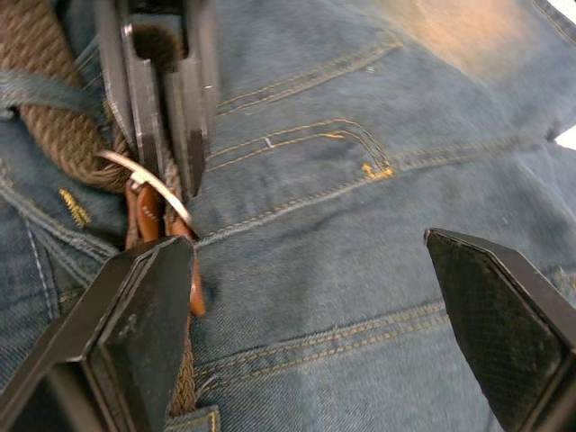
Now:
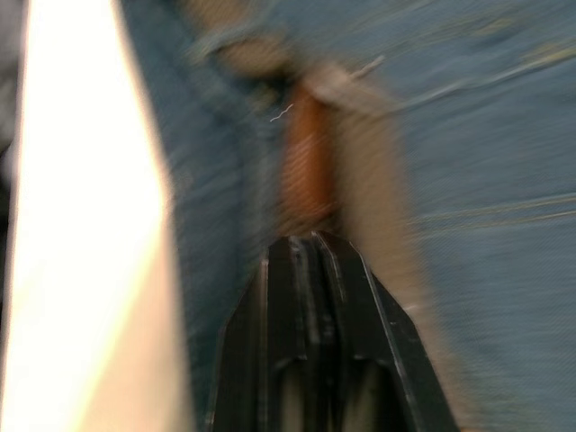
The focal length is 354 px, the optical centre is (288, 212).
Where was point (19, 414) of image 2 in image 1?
out of view
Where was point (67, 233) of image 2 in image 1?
out of view
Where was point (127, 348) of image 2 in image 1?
out of view
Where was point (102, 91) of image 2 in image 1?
out of view
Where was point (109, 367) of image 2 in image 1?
out of view
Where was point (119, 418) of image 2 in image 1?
out of view
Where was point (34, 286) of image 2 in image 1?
out of view
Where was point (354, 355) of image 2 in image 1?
on the gripper
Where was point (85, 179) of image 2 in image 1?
out of view
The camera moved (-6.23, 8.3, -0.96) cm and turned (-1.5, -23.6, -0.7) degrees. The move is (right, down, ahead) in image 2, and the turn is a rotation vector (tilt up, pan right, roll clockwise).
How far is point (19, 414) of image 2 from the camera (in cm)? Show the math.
Same point in image 1: out of view, so can't triangulate
Depth by eye: about 13.8 cm
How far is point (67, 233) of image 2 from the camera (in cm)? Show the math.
Same point in image 1: out of view, so can't triangulate
Depth by eye: about 16.9 cm
